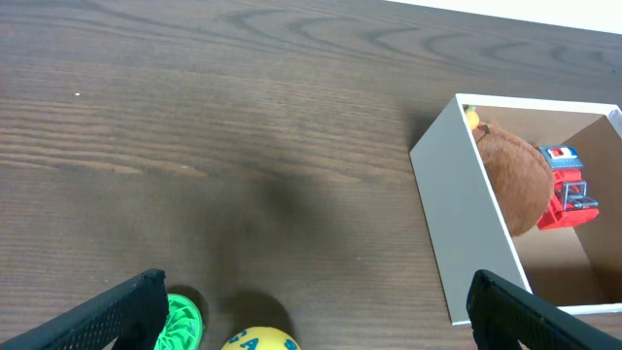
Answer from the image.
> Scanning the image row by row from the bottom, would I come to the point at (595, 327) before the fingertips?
Yes.
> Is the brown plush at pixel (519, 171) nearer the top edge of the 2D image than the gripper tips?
Yes.
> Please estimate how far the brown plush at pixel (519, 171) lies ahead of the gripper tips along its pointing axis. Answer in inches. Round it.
7 in.
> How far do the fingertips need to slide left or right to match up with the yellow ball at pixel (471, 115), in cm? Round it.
Right: 15 cm.
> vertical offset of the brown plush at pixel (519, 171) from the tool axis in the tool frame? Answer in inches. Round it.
Down: 2 in.
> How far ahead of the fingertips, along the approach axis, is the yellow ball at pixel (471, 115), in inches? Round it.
9 in.
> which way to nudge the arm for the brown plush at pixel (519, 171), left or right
Right.
